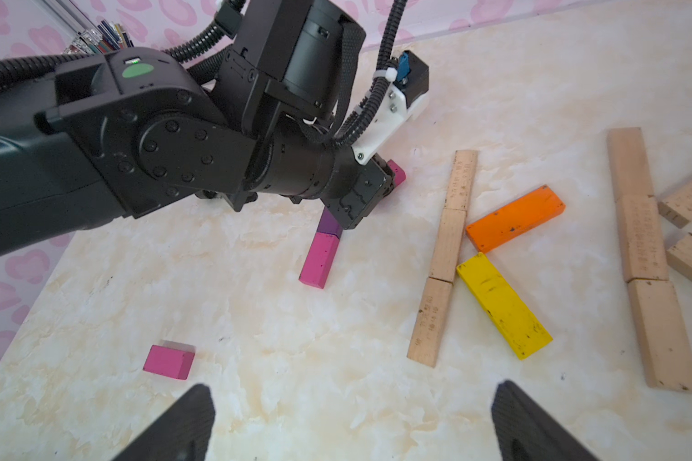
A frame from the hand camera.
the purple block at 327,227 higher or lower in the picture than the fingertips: higher
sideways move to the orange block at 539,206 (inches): 7 right
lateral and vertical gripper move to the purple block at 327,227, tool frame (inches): 1 left; 3 down
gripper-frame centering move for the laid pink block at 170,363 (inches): 8 left; 8 down
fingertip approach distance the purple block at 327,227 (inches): 11
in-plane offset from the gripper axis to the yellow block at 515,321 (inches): 6 right; 4 down
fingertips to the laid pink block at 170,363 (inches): 14
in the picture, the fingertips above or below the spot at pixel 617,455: above
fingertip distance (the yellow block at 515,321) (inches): 9
